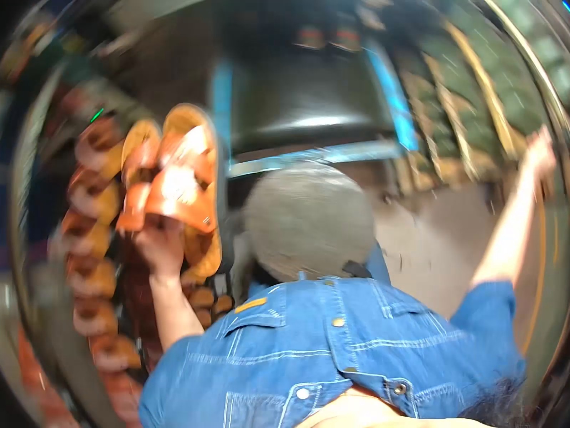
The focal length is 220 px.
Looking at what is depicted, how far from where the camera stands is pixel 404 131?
568 millimetres

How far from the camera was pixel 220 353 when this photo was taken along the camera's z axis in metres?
0.226

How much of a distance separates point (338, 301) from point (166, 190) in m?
0.271

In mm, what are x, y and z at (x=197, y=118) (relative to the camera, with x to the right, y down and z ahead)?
(-130, -139, 284)

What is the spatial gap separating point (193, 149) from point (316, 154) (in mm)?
432

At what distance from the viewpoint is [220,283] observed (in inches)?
51.11

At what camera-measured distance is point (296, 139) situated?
0.626 m

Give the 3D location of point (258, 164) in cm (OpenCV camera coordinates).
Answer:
(-7.9, -14.8, 64.4)

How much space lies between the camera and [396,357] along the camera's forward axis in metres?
0.173

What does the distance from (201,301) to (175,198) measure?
0.780 metres

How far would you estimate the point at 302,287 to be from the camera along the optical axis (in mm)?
328

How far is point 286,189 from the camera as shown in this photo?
0.610 metres

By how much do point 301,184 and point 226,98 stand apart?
373 mm

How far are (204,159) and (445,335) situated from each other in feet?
1.302

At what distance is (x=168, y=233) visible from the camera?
29.3 cm

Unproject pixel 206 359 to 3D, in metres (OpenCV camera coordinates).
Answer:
(-0.099, 0.177, 0.213)

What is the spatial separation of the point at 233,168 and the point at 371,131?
436 millimetres

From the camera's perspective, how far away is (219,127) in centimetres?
60.7
